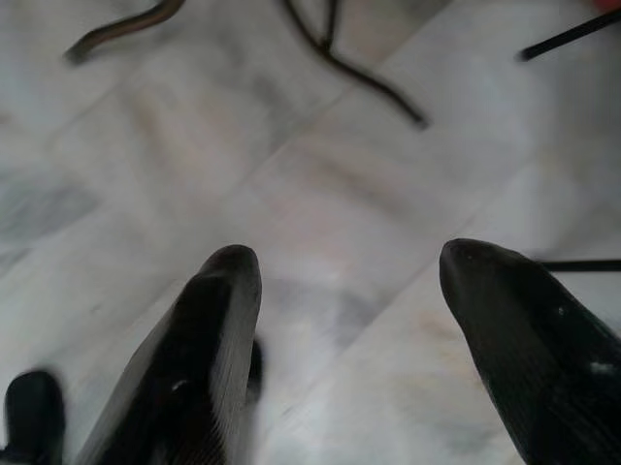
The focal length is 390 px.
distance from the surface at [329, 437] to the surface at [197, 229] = 39.5 centimeters
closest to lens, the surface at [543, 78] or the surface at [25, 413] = the surface at [25, 413]
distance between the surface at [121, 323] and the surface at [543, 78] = 95.3 centimeters
